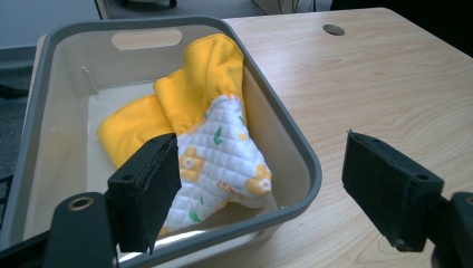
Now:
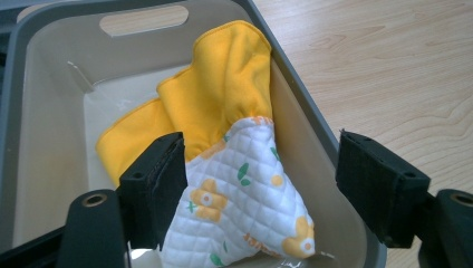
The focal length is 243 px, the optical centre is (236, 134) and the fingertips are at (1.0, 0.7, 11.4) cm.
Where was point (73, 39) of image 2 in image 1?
[89, 49]
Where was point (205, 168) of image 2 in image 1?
[189, 140]
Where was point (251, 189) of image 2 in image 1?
[223, 145]
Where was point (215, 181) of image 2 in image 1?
[196, 148]
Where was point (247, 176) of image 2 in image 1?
[221, 137]
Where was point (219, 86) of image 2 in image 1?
[202, 76]
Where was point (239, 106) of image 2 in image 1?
[216, 87]
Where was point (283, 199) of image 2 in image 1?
[247, 150]
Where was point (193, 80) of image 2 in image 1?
[183, 79]
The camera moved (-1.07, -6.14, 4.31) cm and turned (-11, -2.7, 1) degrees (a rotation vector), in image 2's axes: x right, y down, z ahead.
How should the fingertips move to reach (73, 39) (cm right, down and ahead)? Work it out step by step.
Same point in image 1: (89, 49)
Lens distortion: small
Without the rotation = (89, 49) rotated by (11, 2.7, -1) degrees = (90, -2)
Parallax in y = -2 - 39 = -41 px
Pixels from centre = -2 - 134 = -136 px
Depth = (focal length * move down - pixels from centre * move ahead) / parallax = (243 * (-6.14) - (-136) * 4.31) / (-41) = (-1492.02 - (-586.16)) / (-41) = -905.86 / (-41) = 22.1 cm
Right of the camera ~ -15.1 cm
Down from the camera ~ -8.7 cm
From the fingertips = (right, down, depth) - fingertips = (-15.1, -8.7, 22.1) - (1.0, 0.7, 11.4) = (-16.1, -9.4, 10.7) cm
Is that point where the fingertips would close? no
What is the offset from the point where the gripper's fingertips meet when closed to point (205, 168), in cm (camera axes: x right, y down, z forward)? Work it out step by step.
Same point in image 1: (189, 140)
Lens distortion: small
Without the rotation = (189, 140) rotated by (11, 2.7, -1) degrees = (200, 94)
Parallax in y = 94 - 168 = -74 px
Pixels from centre = 94 - 134 = -40 px
Depth = (focal length * move down - pixels from centre * move ahead) / parallax = (243 * (-6.14) - (-40) * 4.31) / (-74) = (-1492.02 - (-172.4)) / (-74) = -1319.62 / (-74) = 17.8 cm
Right of the camera = (x - centre x) * depth / focal length = (205 - 236) * 17.8 / 243 = -2.3 cm
Down from the camera = (y - centre y) * depth / focal length = (168 - 134) * 17.8 / 243 = 2.5 cm
From the fingertips = (right, down, depth) - fingertips = (-2.3, 2.5, 17.8) - (1.0, 0.7, 11.4) = (-3.3, 1.8, 6.4) cm
Is that point where the fingertips would close? no
